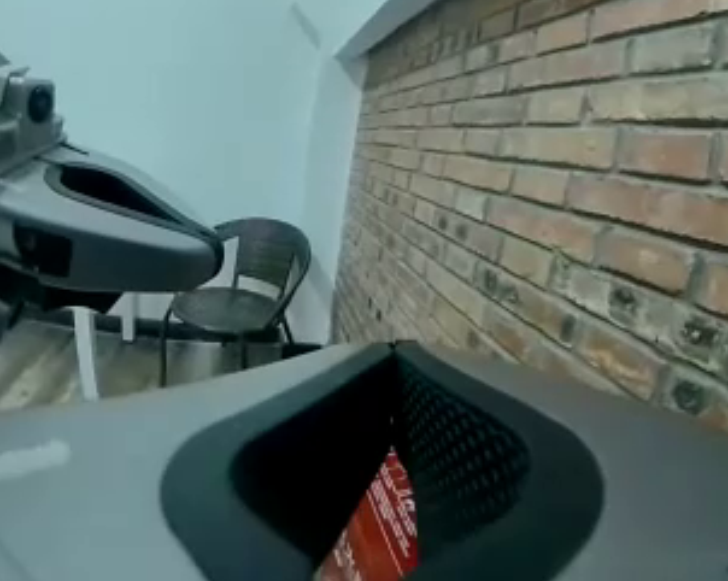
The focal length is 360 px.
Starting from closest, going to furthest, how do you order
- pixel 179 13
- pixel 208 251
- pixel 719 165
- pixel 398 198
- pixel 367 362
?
pixel 367 362
pixel 208 251
pixel 719 165
pixel 398 198
pixel 179 13

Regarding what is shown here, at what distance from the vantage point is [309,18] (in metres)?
1.300

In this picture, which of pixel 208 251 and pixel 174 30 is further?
pixel 174 30

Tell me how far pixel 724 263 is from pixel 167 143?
176.0cm

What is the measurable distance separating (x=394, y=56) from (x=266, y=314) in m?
1.068

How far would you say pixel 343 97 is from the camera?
4.674 ft

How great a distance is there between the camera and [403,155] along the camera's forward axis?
3.165 ft

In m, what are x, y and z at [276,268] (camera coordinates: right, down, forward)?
(-0.379, -0.085, 1.581)

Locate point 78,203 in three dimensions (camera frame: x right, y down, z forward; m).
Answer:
(-0.121, -0.028, 0.132)

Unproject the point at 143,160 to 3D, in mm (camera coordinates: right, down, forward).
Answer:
(-979, -506, 1403)

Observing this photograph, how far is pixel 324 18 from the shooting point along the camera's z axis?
1.310 metres

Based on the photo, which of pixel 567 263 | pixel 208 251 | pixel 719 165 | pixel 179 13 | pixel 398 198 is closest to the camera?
pixel 208 251

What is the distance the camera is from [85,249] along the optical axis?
0.408ft

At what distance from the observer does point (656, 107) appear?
28.4 centimetres

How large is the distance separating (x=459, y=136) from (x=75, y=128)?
162.2 centimetres

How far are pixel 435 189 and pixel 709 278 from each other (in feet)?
1.981

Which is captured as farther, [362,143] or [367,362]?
[362,143]

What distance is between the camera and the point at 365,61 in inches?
53.86

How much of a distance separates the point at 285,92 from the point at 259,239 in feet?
2.178

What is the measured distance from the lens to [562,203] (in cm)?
44.2

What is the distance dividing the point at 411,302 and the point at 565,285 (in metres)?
0.495

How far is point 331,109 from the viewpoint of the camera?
1440mm

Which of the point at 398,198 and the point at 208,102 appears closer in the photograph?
the point at 398,198
